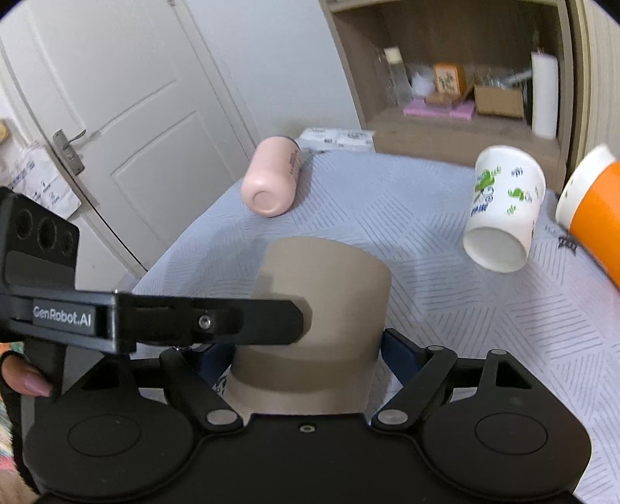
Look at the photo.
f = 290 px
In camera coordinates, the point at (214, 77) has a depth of 1.104 metres.
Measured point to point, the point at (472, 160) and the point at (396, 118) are 0.222 metres apart.
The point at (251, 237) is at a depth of 0.308 metres.
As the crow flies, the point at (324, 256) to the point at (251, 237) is 0.205 metres.
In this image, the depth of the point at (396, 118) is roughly 0.610 metres.
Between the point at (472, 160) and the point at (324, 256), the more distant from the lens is the point at (472, 160).
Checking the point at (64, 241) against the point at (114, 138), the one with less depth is the point at (64, 241).
